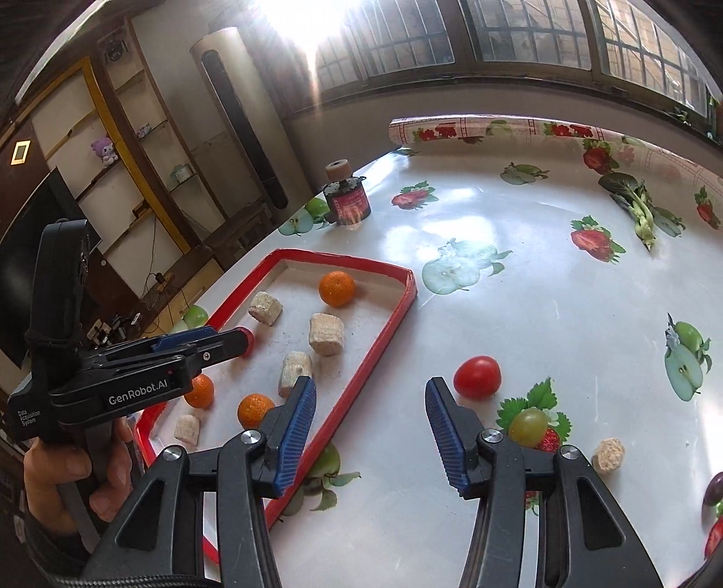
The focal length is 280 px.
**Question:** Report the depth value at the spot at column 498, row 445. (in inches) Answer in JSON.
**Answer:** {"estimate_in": 2.8}

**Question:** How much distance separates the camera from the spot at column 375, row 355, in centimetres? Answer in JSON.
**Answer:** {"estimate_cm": 21.3}

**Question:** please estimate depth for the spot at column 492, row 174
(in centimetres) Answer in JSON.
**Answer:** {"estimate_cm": 39.3}

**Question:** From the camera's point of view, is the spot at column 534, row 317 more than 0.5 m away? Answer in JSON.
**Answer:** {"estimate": false}

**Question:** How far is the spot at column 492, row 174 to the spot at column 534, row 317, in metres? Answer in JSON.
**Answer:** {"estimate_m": 0.304}

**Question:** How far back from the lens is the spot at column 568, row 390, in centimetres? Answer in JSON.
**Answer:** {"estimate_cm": 16.2}

